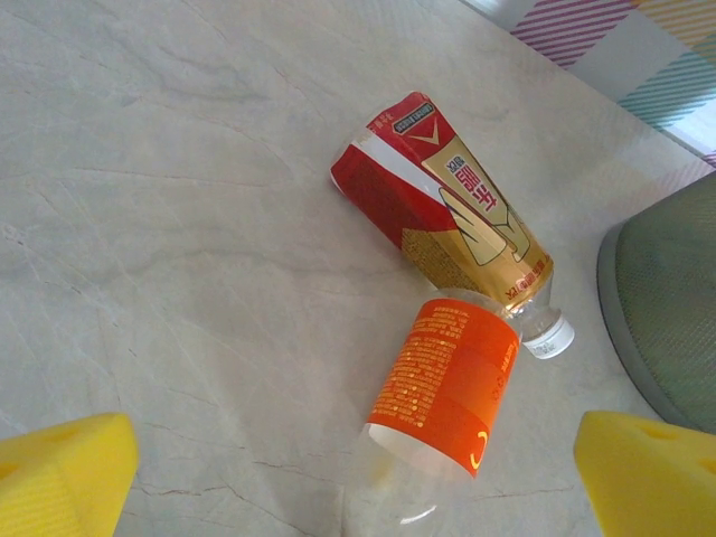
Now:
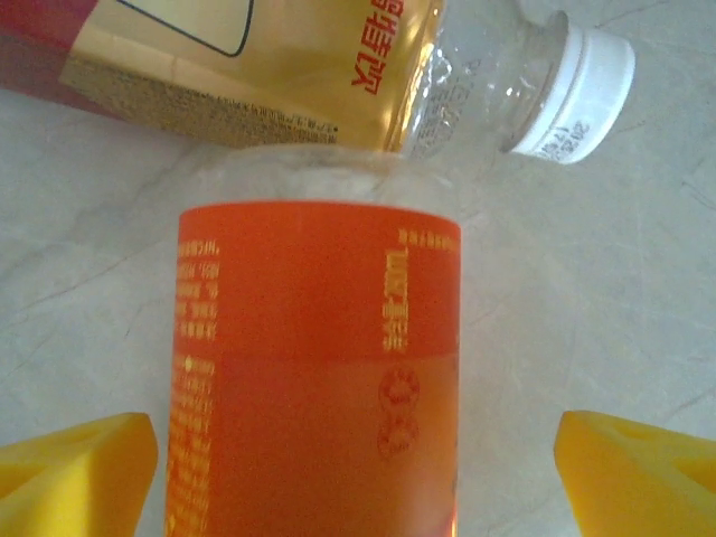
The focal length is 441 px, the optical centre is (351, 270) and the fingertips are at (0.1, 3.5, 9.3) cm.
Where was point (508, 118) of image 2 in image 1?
[529, 330]
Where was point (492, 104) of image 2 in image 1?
[526, 323]
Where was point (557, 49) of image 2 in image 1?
[554, 319]
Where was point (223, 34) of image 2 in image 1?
[481, 259]
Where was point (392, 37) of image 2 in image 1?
[523, 289]
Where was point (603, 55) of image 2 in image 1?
[566, 329]
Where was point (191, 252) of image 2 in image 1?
[454, 312]
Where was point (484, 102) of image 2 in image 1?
[526, 321]
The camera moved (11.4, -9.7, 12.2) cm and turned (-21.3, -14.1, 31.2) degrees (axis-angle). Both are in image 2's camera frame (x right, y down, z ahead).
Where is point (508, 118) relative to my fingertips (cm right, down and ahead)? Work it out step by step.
In image 1: (529, 330)
Lens distortion: small
With the camera's turn undone = (529, 330) rotated by (21.3, 14.1, -31.2) degrees = (643, 8)
Shift in x = 643 - 508 = 135 px
Pixels from centre = 643 - 351 = 292 px
Depth = (focal length · move right - pixels from centre · move ahead) / shift = (441 · 11.4 - 292 · 12.2) / 135 = (5027.4 - 3562.4) / 135 = 1465 / 135 = 10.9 cm
Right of the camera = (x - centre x) · depth / focal length = (508 - 351) · 10.9 / 441 = 3.9 cm
Down from the camera = (y - centre y) · depth / focal length = (118 - 270) · 10.9 / 441 = -3.8 cm
Offset = (right, down, depth) - fingertips = (3.9, -3.8, 10.9) - (0.1, 3.5, 9.3) = (3.8, -7.3, 1.6) cm
Between the fingers? no
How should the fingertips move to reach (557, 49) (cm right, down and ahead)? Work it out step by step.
In image 1: (554, 319)
Lens distortion: small
With the camera's turn undone = (554, 319) rotated by (21.3, 14.1, -31.2) degrees = (671, -26)
Shift in x = 671 - 557 = 114 px
Pixels from centre = 671 - 351 = 320 px
Depth = (focal length · move right - pixels from centre · move ahead) / shift = (441 · 11.4 - 320 · 12.2) / 114 = (5027.4 - 3904) / 114 = 1123.4 / 114 = 9.9 cm
Right of the camera = (x - centre x) · depth / focal length = (557 - 351) · 9.9 / 441 = 4.6 cm
Down from the camera = (y - centre y) · depth / focal length = (49 - 270) · 9.9 / 441 = -5.0 cm
Offset = (right, down, depth) - fingertips = (4.6, -5.0, 9.9) - (0.1, 3.5, 9.3) = (4.5, -8.5, 0.6) cm
Between the fingers? no
